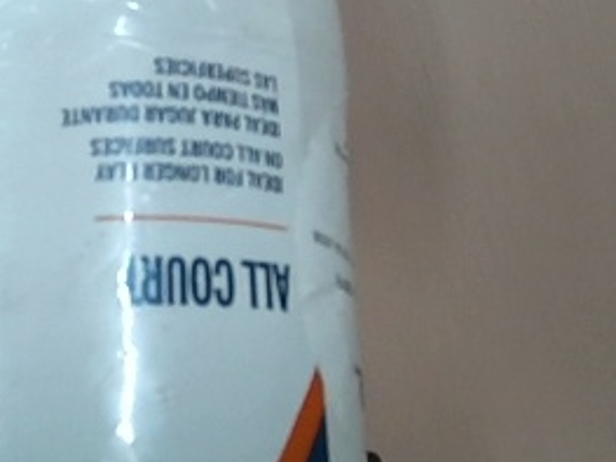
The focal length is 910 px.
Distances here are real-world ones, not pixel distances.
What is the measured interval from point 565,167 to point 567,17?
0.120 ft

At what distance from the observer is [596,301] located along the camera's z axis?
8.94 inches

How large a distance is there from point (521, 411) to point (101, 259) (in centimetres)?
14.3

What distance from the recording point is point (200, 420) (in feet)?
0.367

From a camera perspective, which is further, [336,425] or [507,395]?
[507,395]

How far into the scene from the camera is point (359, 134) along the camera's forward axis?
23.0 cm

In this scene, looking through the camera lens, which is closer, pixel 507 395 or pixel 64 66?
pixel 64 66

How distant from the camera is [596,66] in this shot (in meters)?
0.226

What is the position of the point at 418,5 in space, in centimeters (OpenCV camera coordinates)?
(2.7, -5.6, 22.8)

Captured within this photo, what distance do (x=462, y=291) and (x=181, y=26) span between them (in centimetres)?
12.7

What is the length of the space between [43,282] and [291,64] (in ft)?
0.154

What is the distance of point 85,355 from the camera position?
0.111 meters

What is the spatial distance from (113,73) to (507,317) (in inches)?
5.44

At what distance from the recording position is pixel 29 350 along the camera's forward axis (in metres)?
0.111

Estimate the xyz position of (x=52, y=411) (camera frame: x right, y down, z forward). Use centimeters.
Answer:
(-3.1, 2.2, 10.9)

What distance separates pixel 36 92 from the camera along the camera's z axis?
0.390ft

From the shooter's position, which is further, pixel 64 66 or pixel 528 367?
pixel 528 367

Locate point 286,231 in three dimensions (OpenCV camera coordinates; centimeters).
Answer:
(-0.3, 0.0, 12.3)

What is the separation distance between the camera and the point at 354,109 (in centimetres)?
23.0

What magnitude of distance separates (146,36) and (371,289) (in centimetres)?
12.2

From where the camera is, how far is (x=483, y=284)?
228 mm
